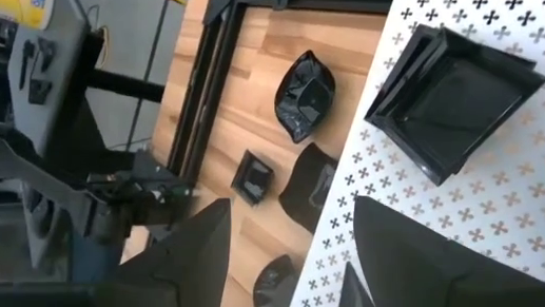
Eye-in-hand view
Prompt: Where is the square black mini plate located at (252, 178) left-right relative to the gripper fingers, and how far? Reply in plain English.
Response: Centering the tool tip on the square black mini plate located at (252, 178) calls for a sideways translation of 2.4 cm to the left.

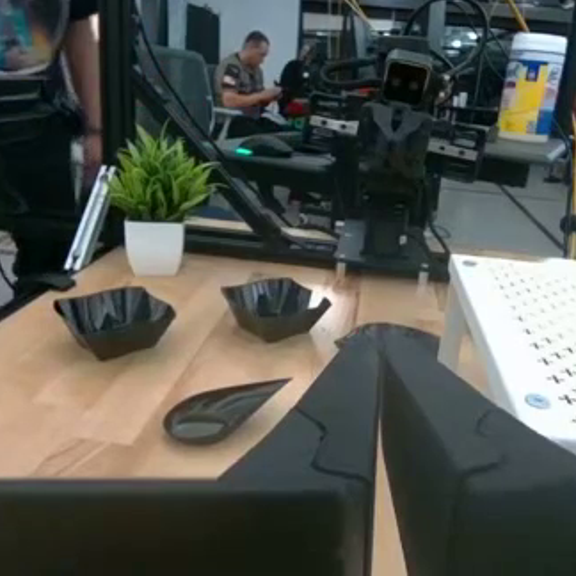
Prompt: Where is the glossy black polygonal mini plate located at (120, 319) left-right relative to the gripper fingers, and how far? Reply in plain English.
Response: Centering the tool tip on the glossy black polygonal mini plate located at (120, 319) calls for a sideways translation of 18.9 cm to the left.

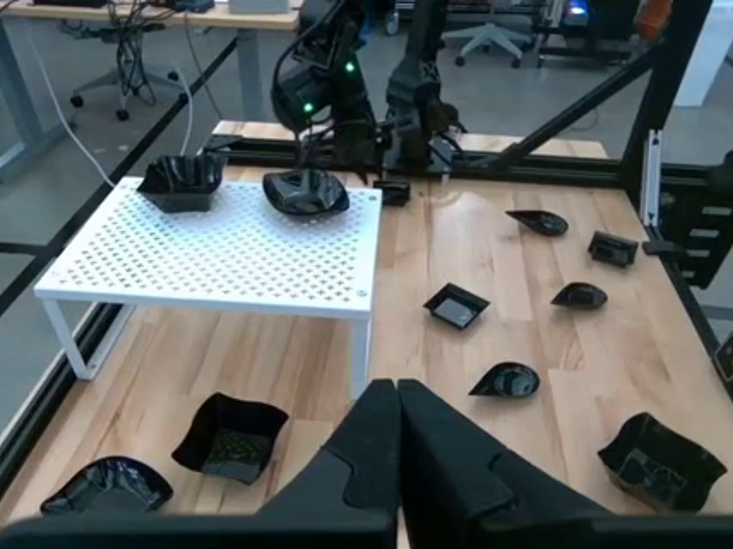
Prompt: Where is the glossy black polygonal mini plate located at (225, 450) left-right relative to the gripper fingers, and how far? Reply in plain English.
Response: Centering the tool tip on the glossy black polygonal mini plate located at (225, 450) calls for a sideways translation of 12.9 cm to the left.

